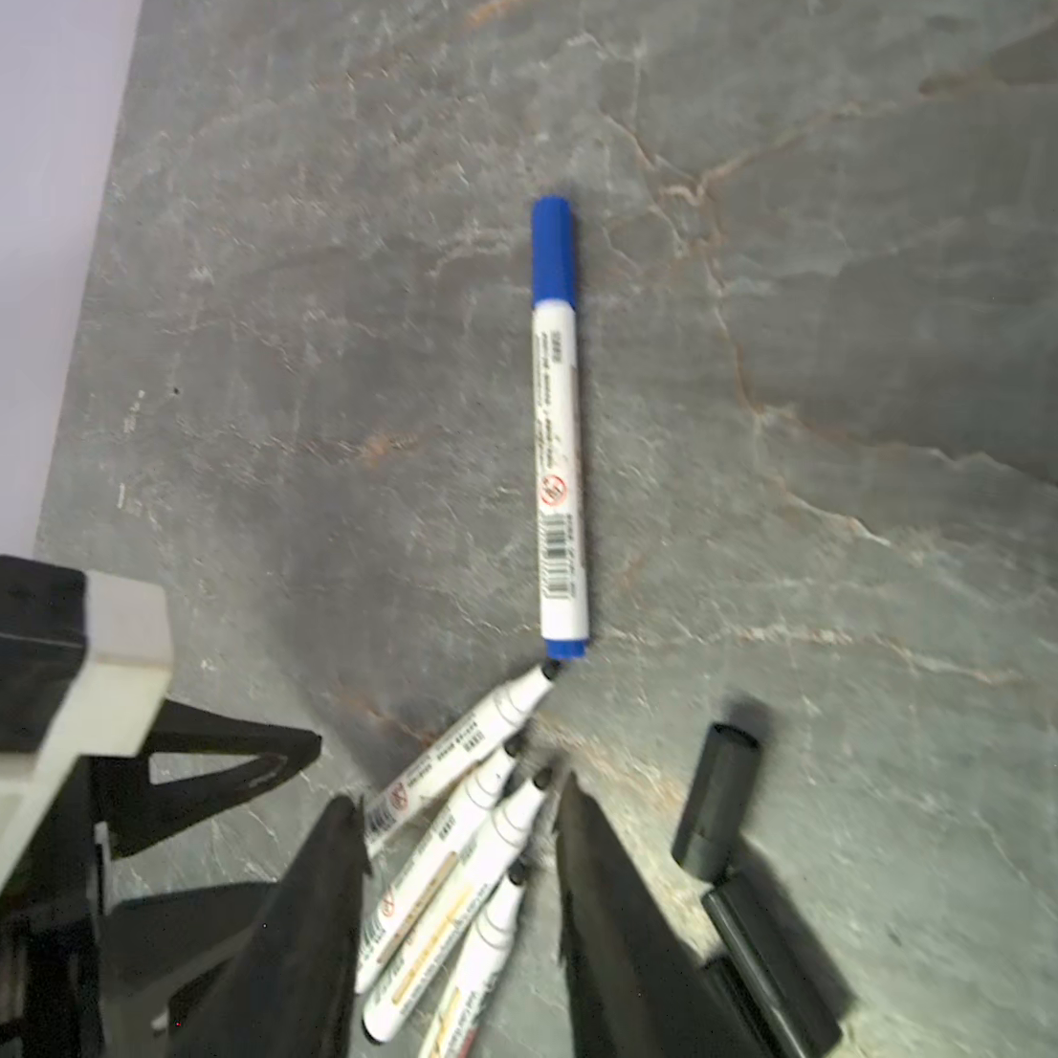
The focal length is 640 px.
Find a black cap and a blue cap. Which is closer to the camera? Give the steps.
Black cap: at (719, 797), depth ~ 16.2 cm
Blue cap: at (554, 223), depth ~ 21.1 cm
Depths: 16.2 < 21.1
Closer to the camera: black cap
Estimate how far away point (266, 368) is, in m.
0.341
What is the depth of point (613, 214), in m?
0.208
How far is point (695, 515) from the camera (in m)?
0.182
